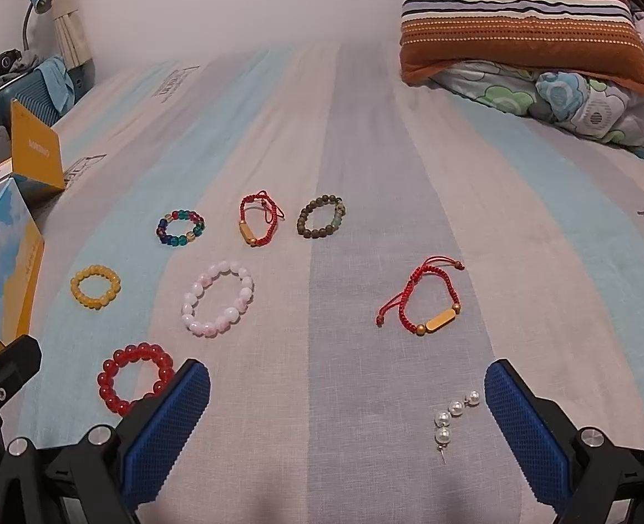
distance camera to pixel (577, 384)	8.2 inches.
nearest pick (pixel (347, 224), pixel (513, 469))	Pixel (513, 469).
camera range to pixel (444, 372)	9.2 inches.
camera depth of pixel (393, 379)	9.3 inches.
lens-to-pixel (582, 382) distance	8.2 inches.
lens-to-pixel (78, 264) distance	13.5 inches.
